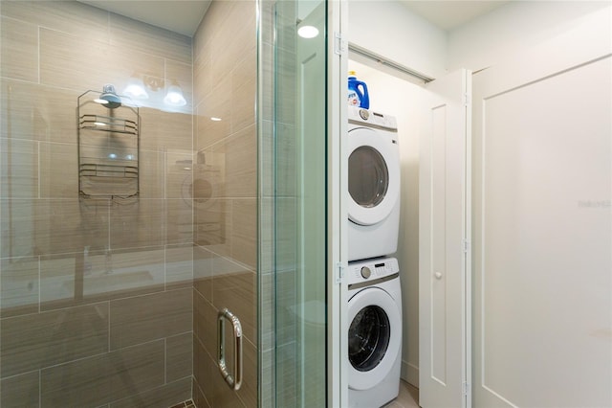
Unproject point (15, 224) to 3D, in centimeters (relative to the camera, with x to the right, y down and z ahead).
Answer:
(-126, 9, 121)

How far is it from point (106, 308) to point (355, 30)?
1.87 m

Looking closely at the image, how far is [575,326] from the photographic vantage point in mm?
1141

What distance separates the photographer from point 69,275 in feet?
4.38

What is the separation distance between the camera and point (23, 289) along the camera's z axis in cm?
124

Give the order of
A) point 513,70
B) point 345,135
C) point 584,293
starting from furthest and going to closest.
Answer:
1. point 513,70
2. point 584,293
3. point 345,135

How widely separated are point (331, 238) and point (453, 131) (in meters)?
1.14

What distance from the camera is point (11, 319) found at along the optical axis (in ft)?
4.02

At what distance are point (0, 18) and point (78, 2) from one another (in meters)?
0.32

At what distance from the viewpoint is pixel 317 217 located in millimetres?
736

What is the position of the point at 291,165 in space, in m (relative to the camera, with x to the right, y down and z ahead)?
(-0.04, -0.11, 0.82)

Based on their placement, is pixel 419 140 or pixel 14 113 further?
pixel 419 140

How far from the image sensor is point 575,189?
44.8 inches

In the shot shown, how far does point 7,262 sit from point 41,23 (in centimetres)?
107

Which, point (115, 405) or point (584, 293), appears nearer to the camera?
point (584, 293)

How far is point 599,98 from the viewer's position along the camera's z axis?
1.07 meters

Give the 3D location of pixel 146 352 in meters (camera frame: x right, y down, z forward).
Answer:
(-0.88, 0.82, 1.54)

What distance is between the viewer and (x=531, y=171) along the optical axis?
1.28 metres

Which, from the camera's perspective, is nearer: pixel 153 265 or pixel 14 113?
pixel 14 113

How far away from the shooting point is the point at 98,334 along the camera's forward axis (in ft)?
4.65

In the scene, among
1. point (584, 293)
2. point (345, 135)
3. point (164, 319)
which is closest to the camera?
point (345, 135)

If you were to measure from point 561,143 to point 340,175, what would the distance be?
43.9 inches

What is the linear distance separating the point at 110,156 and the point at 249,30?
37.8 inches
